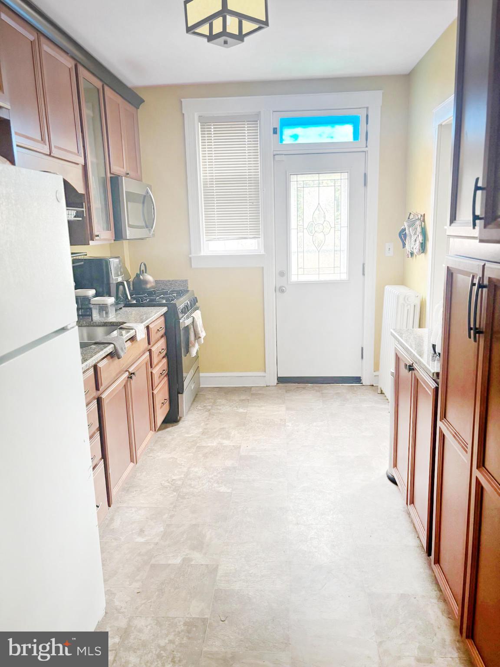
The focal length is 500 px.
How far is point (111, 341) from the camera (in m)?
2.468
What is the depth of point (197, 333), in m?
4.064
